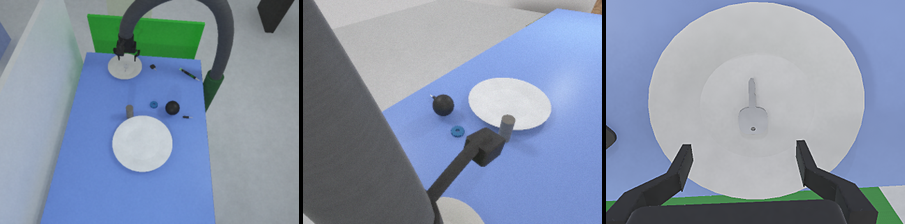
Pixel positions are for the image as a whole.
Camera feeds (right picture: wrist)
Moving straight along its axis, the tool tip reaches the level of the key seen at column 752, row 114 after 4.3 centimetres.
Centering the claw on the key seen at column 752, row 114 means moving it 0.6 centimetres right and 0.7 centimetres up.
